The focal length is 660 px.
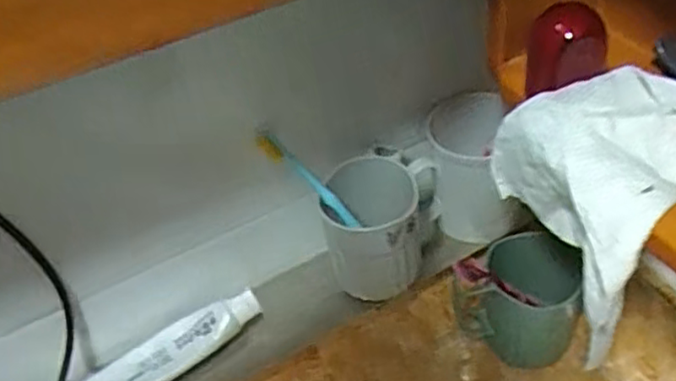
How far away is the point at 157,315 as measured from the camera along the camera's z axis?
603 mm

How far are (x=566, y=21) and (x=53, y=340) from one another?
1.538ft

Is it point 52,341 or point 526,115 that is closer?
point 526,115

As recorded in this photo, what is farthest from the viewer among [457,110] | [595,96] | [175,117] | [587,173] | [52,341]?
[175,117]

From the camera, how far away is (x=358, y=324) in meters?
0.641

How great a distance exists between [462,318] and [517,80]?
0.257 m

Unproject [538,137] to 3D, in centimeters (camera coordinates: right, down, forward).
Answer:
(12.7, -3.4, 41.1)

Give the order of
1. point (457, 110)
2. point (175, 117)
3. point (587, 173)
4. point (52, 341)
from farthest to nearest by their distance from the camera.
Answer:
point (175, 117) > point (457, 110) > point (52, 341) > point (587, 173)

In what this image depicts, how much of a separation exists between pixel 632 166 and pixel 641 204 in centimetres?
3.4

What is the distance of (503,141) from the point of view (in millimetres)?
438

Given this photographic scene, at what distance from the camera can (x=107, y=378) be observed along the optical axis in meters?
0.582

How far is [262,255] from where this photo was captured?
24.29 inches

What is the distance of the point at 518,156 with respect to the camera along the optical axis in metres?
0.427

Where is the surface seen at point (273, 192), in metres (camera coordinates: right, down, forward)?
(-0.059, 0.002, 0.607)

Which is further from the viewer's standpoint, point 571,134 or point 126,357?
point 126,357

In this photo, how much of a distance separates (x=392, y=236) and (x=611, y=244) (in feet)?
0.726

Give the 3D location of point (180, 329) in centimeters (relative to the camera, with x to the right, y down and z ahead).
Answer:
(-14.2, 12.6, 59.7)

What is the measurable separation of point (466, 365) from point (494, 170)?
236 mm

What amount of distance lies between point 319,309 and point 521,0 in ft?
1.127

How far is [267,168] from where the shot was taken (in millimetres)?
596

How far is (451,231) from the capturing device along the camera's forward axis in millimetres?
650

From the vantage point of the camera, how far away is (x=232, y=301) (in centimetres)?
60.7

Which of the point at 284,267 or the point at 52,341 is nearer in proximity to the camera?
the point at 52,341
